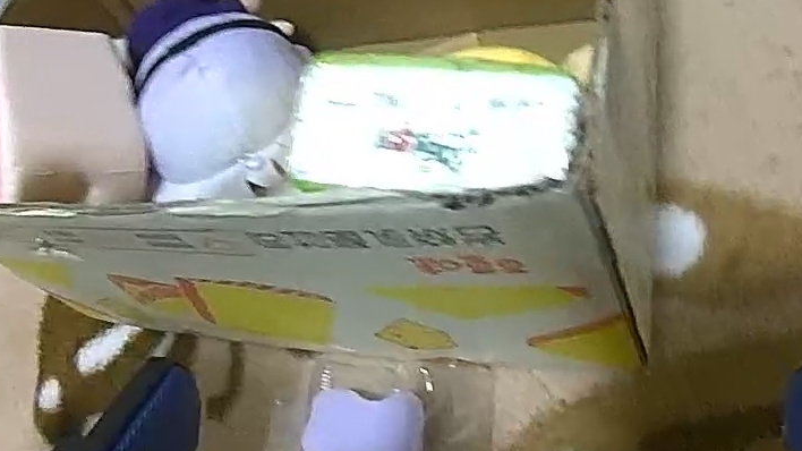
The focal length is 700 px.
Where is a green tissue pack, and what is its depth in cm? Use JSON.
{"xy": [429, 126], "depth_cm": 12.8}
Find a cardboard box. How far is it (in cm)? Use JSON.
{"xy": [293, 284], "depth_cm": 17.0}
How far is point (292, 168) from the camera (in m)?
0.128
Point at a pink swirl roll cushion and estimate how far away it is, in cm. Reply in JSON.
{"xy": [56, 115], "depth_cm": 19.0}
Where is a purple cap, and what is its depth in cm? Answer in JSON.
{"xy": [178, 19], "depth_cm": 23.8}
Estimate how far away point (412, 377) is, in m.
0.221
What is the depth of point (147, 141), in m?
0.213
